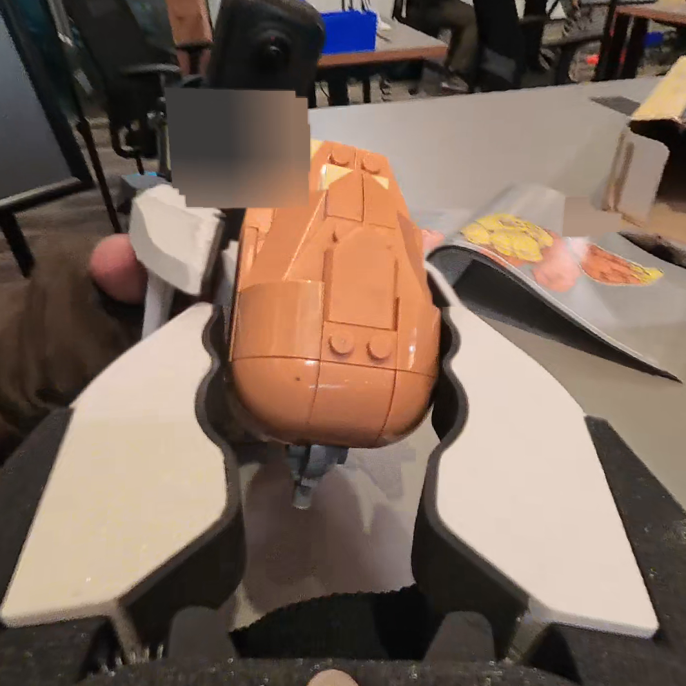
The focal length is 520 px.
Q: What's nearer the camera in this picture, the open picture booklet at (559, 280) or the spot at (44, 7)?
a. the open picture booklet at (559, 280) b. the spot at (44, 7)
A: a
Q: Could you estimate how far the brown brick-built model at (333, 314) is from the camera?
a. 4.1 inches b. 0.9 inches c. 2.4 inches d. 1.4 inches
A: a
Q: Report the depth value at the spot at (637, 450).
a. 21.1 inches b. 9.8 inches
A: b
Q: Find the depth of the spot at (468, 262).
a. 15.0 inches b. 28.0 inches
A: a
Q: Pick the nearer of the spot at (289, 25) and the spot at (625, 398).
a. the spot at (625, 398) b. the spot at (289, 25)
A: b
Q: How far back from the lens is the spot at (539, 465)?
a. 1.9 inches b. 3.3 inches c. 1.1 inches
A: b
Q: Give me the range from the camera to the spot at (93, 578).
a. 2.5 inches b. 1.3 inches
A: a
